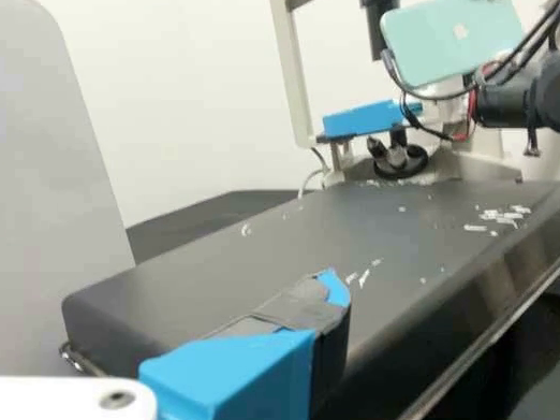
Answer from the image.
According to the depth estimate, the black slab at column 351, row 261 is 334mm from the camera.
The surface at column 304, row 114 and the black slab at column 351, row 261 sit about 426mm from each other.
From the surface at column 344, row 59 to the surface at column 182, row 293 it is 865mm.
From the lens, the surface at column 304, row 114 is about 721mm away.
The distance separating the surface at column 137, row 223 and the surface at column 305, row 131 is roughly 712mm.
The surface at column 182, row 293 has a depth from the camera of 339mm.
